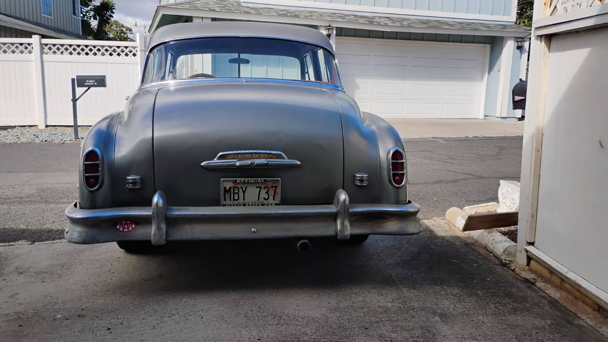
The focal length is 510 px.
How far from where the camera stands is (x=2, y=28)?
59.1 feet

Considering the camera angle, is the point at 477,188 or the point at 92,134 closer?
the point at 92,134

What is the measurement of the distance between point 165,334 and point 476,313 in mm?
1887

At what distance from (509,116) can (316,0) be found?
698cm

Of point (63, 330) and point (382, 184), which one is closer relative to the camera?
point (63, 330)

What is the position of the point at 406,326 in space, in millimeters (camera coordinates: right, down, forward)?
(602, 914, 2998)

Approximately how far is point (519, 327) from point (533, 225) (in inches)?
40.8

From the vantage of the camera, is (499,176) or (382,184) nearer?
(382,184)

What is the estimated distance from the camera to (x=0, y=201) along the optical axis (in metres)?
5.88

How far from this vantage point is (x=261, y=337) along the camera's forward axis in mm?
2824

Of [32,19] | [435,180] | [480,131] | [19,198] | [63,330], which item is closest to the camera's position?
[63,330]

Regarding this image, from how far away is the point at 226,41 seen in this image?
4531 millimetres

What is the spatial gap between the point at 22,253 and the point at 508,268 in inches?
156

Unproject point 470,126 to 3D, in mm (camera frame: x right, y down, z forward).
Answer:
(4759, -1271, 14492)

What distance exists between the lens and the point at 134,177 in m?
3.16

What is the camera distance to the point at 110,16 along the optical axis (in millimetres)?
33000

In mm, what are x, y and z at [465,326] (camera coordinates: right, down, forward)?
(955, 921, 3010)

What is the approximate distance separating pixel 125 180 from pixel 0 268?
1.55 metres

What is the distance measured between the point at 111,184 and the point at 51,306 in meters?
0.87

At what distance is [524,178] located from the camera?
3840mm

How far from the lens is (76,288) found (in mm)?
3531

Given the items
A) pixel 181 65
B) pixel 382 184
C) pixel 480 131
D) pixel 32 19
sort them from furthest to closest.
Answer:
pixel 32 19 > pixel 480 131 > pixel 181 65 > pixel 382 184

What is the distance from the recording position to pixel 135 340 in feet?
9.12
